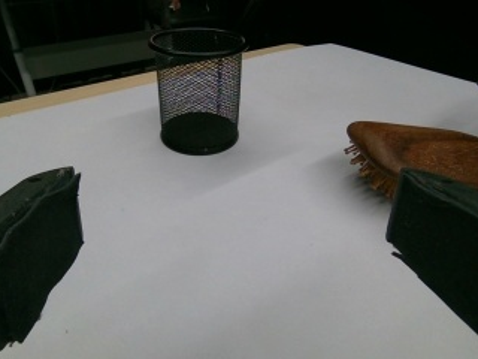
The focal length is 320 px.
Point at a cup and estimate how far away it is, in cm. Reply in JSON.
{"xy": [203, 102], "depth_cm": 28.6}
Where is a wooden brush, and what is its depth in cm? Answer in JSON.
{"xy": [392, 145], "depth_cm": 24.4}
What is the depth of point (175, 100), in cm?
29.1
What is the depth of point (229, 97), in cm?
29.6
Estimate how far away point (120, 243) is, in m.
0.23
